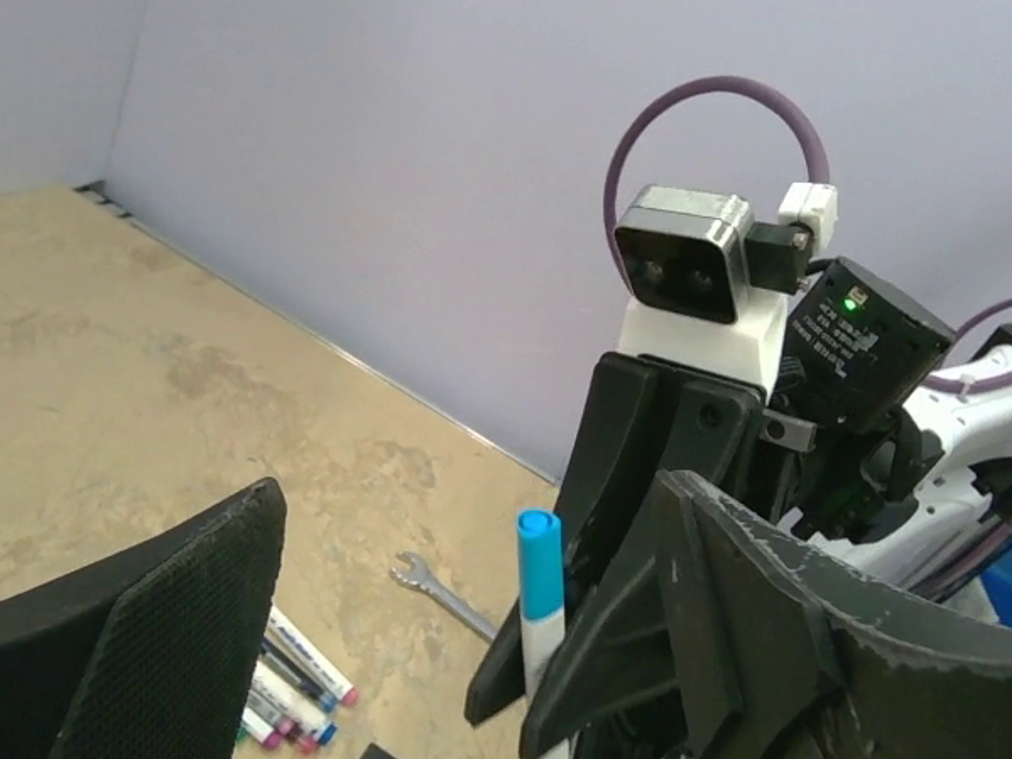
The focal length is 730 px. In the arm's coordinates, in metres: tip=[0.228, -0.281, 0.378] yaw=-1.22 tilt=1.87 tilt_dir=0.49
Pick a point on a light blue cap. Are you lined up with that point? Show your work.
Light blue cap: pixel (539, 526)
Spot straight below the gripper: below the picture
Offset right in the picture ≈ 0.029 m
Offset up in the picture ≈ 0.029 m
Picture right, in the arm's axes = (cos(yaw), sin(yaw)) = (cos(-1.22), sin(-1.22)) = (0.344, -0.939)
Picture up, in the arm's axes = (-sin(yaw), cos(yaw)) = (0.939, 0.344)
Move = offset right · picture right + offset up · picture up = 0.029 · (0.344, -0.939) + 0.029 · (0.939, 0.344) = (0.037, -0.017) m
Target = tip + move = (0.228, -0.281) + (0.037, -0.017) = (0.265, -0.298) m
Distance to move = √(0.037² + (-0.017)²) = 0.041 m
Lined up (within 0.02 m)? 0.041 ≥ 0.02, so no
